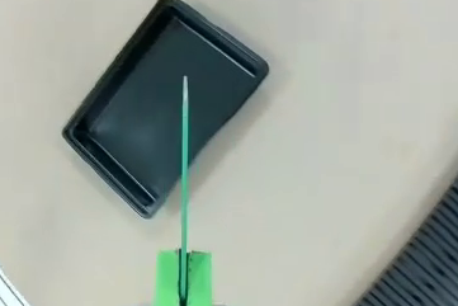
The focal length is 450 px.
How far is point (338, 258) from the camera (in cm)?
40.4
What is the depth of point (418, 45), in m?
0.39
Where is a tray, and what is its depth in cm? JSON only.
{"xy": [123, 130], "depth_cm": 48.8}
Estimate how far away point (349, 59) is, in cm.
41.3
